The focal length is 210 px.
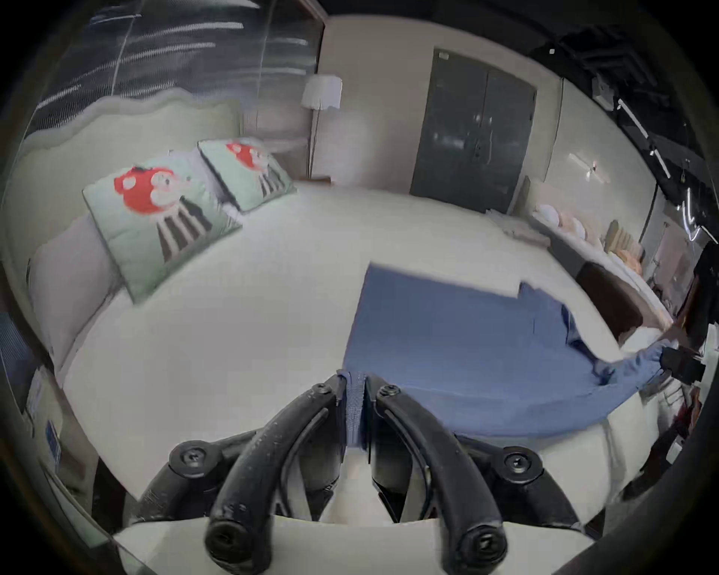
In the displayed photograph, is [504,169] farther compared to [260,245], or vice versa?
[504,169]

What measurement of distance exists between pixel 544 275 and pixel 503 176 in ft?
7.91

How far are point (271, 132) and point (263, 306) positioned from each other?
6.109ft

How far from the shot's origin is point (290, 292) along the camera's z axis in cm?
40.9

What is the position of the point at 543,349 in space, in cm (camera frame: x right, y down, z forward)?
(39.2, 13.3, 32.9)

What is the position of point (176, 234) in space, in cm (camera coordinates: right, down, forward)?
(-47.0, -13.6, 39.8)

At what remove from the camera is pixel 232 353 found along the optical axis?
285mm

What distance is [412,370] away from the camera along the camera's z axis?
29.0 cm

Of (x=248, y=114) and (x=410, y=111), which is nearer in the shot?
(x=248, y=114)

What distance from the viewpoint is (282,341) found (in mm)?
318

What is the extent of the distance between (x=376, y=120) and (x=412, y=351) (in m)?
2.73

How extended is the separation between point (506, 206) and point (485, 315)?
2946mm

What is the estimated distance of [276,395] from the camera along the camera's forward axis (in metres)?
0.25

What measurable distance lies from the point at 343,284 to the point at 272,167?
0.80 m

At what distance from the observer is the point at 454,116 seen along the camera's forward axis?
185.1 cm

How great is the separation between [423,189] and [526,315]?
2.52 meters

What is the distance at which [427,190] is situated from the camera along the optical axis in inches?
98.73

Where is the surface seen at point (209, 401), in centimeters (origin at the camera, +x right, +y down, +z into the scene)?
(-21.0, 16.0, 22.0)

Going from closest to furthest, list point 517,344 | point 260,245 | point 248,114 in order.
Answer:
point 517,344 → point 260,245 → point 248,114

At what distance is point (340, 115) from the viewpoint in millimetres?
2037

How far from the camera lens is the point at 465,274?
1.758ft

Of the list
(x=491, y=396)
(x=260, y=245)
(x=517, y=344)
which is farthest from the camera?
(x=260, y=245)

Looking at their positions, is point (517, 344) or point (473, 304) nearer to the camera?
point (517, 344)
